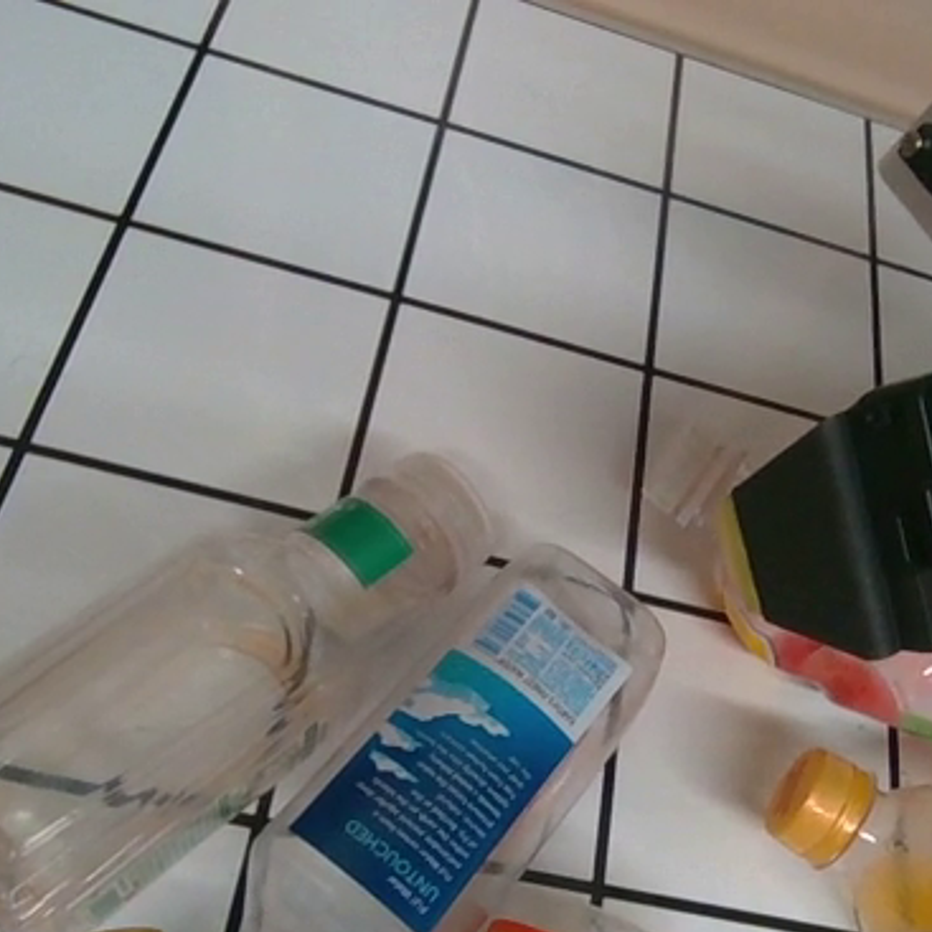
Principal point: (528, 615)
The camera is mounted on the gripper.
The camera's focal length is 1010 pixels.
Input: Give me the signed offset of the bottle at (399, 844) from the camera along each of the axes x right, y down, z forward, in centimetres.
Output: [-3.0, 5.3, 23.1]
